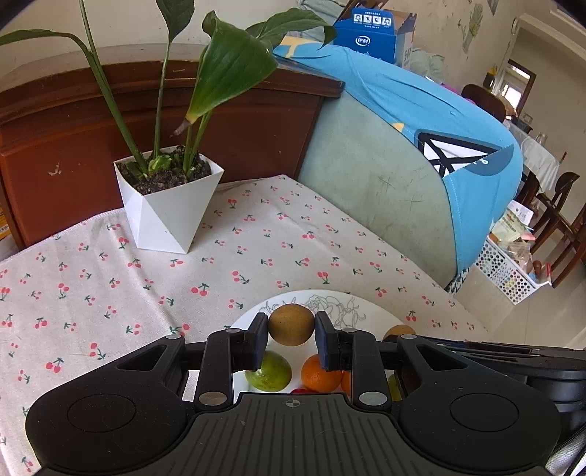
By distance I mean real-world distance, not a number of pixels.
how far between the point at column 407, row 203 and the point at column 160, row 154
around 323 mm
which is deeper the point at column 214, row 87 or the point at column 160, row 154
the point at column 160, row 154
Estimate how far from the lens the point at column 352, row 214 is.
around 442 mm
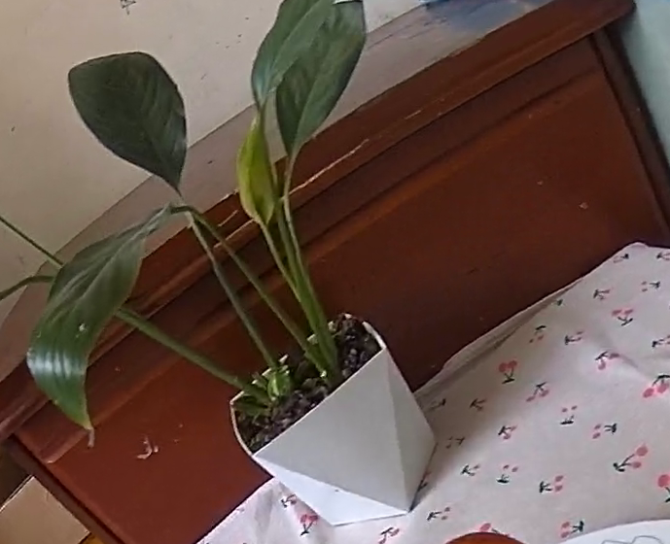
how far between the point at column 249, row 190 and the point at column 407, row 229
around 131 mm
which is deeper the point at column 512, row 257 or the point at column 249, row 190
the point at column 512, row 257
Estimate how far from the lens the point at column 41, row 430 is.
around 409 mm
